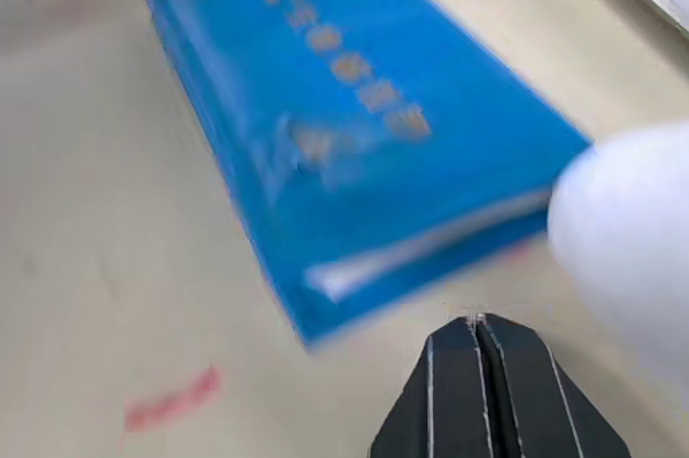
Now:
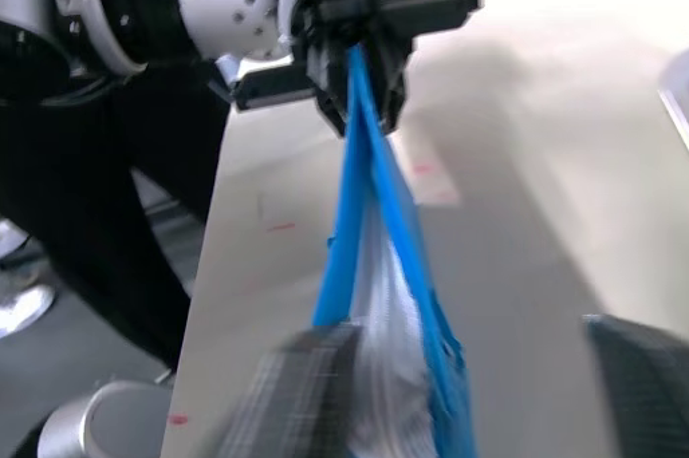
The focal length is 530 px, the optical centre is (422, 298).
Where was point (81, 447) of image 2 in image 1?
out of view
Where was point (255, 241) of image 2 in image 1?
[35, 19]
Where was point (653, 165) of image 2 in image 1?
out of view
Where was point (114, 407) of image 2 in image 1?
out of view
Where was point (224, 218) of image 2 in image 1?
out of view
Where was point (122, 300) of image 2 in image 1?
out of view
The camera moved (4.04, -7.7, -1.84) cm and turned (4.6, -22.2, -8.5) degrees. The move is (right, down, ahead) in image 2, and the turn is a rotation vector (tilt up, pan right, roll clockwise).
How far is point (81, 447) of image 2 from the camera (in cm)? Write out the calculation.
Match in image 1: out of view, so can't triangulate
Estimated depth: about 33.3 cm
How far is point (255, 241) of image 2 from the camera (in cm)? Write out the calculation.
Match in image 1: (35, 19)
Lens distortion: small
With the camera's turn undone = (35, 19) rotated by (-4.6, 22.2, 8.5) degrees = (330, 79)
Disparity in y = 79 - 241 = -162 px
Pixels from centre = 79 - 298 = -219 px
Depth = (focal length * move down - pixels from centre * move ahead) / disparity = (530 * (-7.7) - (-219) * (-1.84)) / (-162) = (-4081 - 402.96) / (-162) = -4483.96 / (-162) = 27.7 cm
